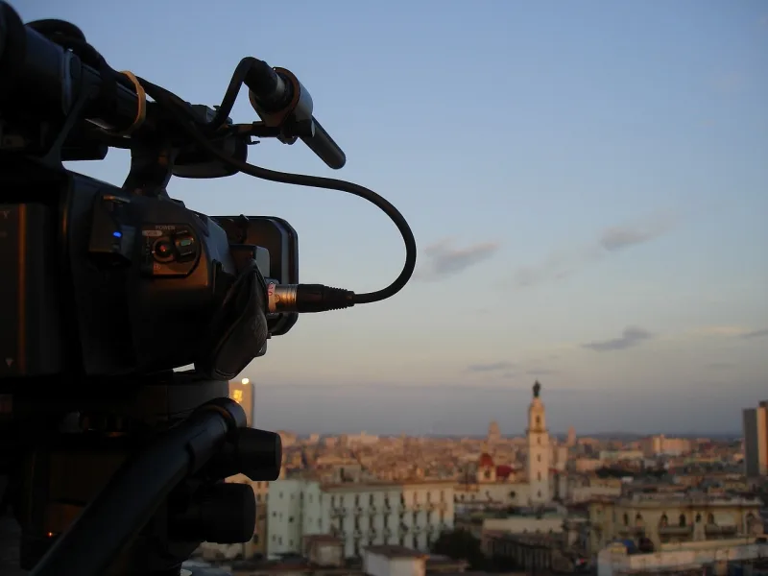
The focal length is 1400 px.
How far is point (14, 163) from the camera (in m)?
0.918
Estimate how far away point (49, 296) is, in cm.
90.1
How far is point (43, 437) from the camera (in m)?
1.048
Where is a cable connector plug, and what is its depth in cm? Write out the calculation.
Position in the image: (306, 298)
Edge pixels: (267, 297), (353, 299)
Span in the image = sqrt((353 - 267)**2 + (299 - 297)**2) = 86 px
Real span ~ 6.7 cm
Distance from the camera = focal length * real span / span in the image = 1400 * 6.7 / 86 = 109.1 cm
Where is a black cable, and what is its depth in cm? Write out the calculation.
Position in the image: (219, 118)
Edge pixels: (40, 20), (415, 259)
Span in the image = sqrt((415 - 40)**2 + (259 - 20)**2) = 445 px
Real span ~ 33.6 cm
Distance from the camera = focal length * real span / span in the image = 1400 * 33.6 / 445 = 105.7 cm
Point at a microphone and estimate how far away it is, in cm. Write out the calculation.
Position in the image: (290, 109)
Edge pixels: (250, 59), (342, 167)
Span in the image = sqrt((342 - 250)**2 + (167 - 59)**2) = 142 px
Real span ~ 11.1 cm
Distance from the camera = focal length * real span / span in the image = 1400 * 11.1 / 142 = 109.4 cm
